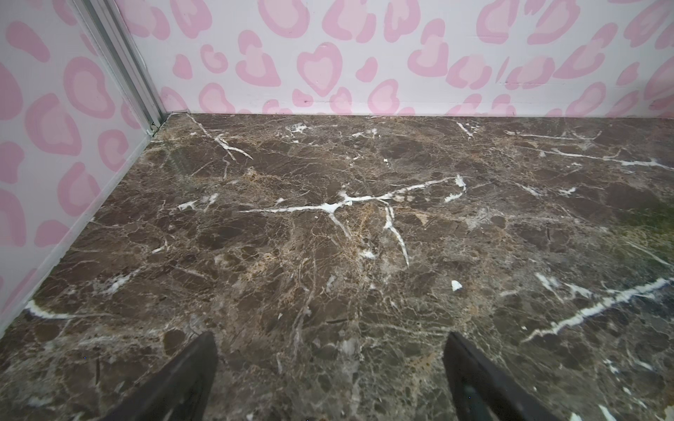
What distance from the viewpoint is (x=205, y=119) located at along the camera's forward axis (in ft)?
1.25

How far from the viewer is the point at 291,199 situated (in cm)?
27.7

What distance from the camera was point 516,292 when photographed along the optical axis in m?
0.21

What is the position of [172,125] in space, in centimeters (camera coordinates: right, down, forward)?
(-24.2, -12.3, 36.7)

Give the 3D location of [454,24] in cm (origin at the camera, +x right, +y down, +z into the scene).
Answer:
(18.9, -25.9, 35.0)

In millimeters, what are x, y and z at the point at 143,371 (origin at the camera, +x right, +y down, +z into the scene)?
(-131, 107, 168)

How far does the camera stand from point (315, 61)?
378 mm

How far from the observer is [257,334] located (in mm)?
185

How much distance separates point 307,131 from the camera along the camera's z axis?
0.37m

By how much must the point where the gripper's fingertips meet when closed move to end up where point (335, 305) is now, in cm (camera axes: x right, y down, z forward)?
(0.7, 2.5, 10.7)

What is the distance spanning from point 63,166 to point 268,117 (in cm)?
26.5

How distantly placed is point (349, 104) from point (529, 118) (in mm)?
315

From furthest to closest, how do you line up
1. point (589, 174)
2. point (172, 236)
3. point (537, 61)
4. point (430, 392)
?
1. point (537, 61)
2. point (589, 174)
3. point (172, 236)
4. point (430, 392)

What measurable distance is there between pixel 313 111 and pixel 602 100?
53.6cm

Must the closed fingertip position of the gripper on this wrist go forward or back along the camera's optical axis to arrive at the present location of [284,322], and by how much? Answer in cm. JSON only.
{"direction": "forward", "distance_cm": 9.7}

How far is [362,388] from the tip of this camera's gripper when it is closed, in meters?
0.10

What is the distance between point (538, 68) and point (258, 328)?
0.55 meters

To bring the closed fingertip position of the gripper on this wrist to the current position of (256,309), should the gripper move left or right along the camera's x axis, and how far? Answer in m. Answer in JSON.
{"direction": "left", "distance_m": 0.058}

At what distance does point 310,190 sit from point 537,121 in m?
0.41

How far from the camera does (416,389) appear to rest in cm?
16.5

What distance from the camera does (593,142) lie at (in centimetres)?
36.3

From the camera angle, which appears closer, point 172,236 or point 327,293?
point 327,293

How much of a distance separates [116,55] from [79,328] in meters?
0.35

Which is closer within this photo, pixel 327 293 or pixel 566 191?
pixel 327 293

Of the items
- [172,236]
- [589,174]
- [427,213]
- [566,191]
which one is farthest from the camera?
[589,174]

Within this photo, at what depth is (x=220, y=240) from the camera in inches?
9.37

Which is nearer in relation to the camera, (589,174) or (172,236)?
(172,236)
